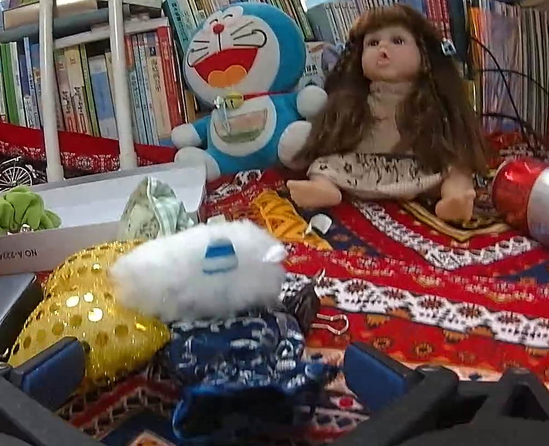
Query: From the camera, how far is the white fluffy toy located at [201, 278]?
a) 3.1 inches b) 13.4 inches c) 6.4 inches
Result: c
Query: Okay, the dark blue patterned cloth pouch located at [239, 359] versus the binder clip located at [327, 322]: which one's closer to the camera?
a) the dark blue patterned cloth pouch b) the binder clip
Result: a
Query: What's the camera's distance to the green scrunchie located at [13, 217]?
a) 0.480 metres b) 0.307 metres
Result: b
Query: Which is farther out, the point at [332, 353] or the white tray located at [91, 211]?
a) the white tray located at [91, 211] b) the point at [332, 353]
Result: a
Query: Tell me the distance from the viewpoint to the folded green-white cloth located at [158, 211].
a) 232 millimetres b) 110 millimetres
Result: a
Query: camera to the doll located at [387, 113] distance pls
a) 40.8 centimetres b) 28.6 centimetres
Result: a
